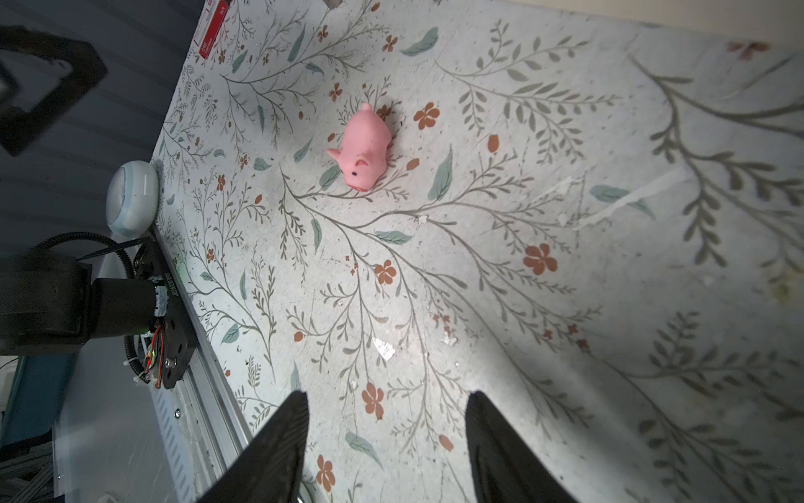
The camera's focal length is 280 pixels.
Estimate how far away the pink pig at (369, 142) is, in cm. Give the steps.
True span ~ 3.9 cm
Edges: (343, 175), (385, 124)
Span in pixels = sqrt((385 - 343)**2 + (175 - 124)**2) = 66 px
Depth = focal length * true span / span in pixels = 280 * 3.9 / 66 = 16.5 cm
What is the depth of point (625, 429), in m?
0.110
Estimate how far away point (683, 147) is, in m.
0.110
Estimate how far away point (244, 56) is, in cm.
32.4
